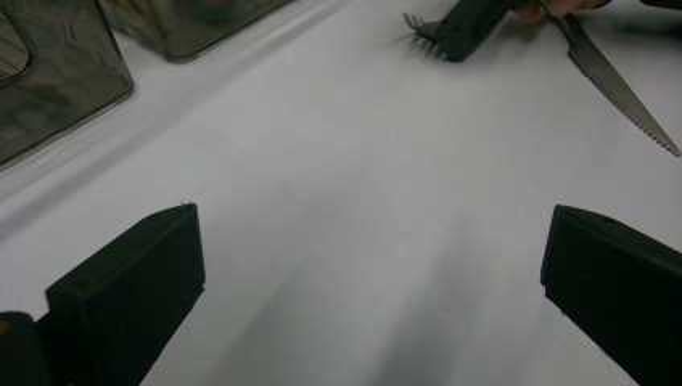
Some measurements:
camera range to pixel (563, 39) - 25.1 cm
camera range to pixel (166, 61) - 19.5 cm
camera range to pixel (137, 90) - 17.9 cm
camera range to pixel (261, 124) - 17.3 cm
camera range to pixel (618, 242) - 6.7 cm
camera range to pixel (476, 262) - 13.9 cm
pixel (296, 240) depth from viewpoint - 13.7 cm
